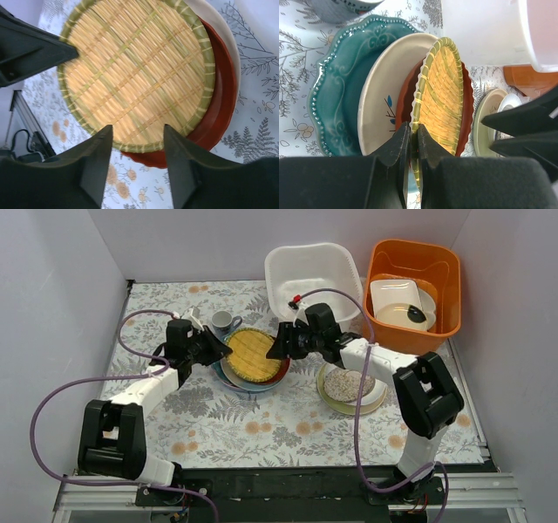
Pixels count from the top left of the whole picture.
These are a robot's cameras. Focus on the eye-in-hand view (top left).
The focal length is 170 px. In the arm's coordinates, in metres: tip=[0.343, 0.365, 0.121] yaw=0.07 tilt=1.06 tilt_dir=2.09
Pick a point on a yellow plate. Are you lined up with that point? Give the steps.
Yellow plate: at (135, 65)
Spot straight below the gripper: (162, 125)
Gap right in the image ≈ -0.026 m
Gap up in the image ≈ 0.065 m
Image right, in the arm's axes = (cos(yaw), sin(yaw)) = (cos(0.07), sin(0.07)) = (0.998, 0.070)
Image up, in the arm's axes = (-sin(yaw), cos(yaw)) = (-0.070, 0.998)
Move = gap right × image right + gap up × image up = -0.026 × (0.998, 0.070) + 0.065 × (-0.070, 0.998) = (-0.030, 0.063) m
New position = tip + move = (0.343, 0.365) + (-0.030, 0.063) = (0.313, 0.428) m
Distance to move = √((-0.030)² + 0.063²) = 0.070 m
Lined up (within 0.02 m)? 0.070 ≥ 0.02, so no
